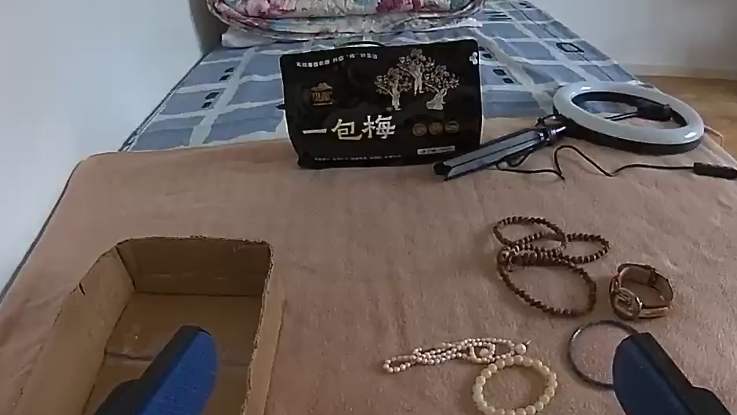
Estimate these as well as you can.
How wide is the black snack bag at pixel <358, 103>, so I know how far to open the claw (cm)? 14.8 centimeters
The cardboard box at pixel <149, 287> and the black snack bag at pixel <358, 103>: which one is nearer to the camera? The cardboard box
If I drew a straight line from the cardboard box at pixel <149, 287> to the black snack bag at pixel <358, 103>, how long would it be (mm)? 319 millimeters
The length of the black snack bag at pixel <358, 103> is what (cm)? 23.9 centimeters
